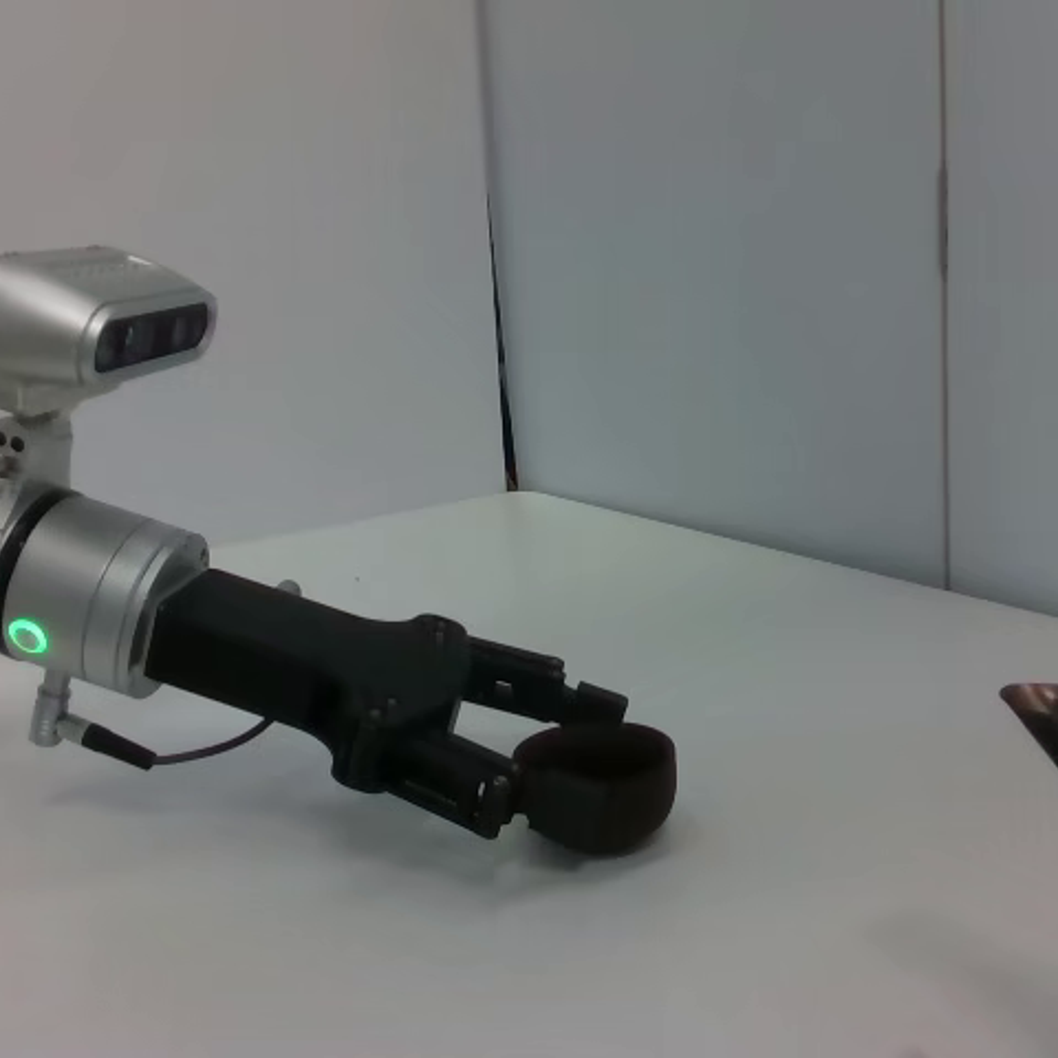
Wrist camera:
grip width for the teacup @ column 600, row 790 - 50 millimeters
